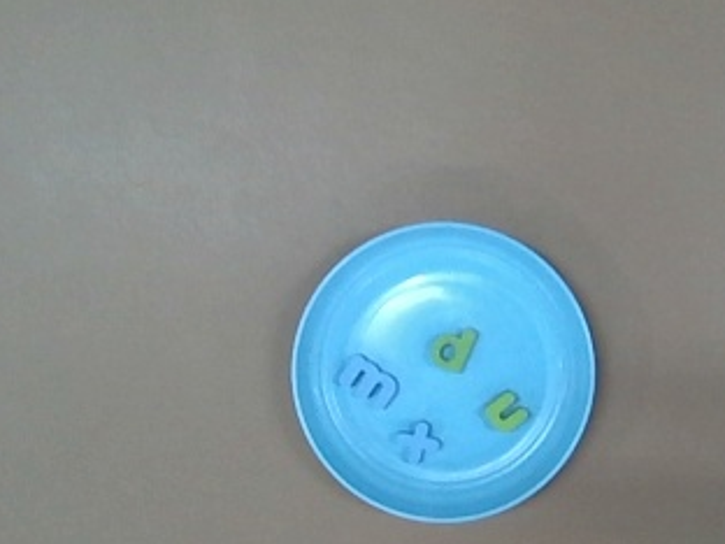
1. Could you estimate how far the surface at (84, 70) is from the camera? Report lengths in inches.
25.2 in
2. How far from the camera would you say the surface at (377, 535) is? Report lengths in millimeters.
623 mm
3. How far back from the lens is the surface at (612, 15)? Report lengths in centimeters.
59.7 cm
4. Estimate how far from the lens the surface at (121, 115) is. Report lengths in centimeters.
63.9 cm
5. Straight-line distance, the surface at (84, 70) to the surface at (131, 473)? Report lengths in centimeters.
27.2 cm
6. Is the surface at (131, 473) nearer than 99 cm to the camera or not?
Yes
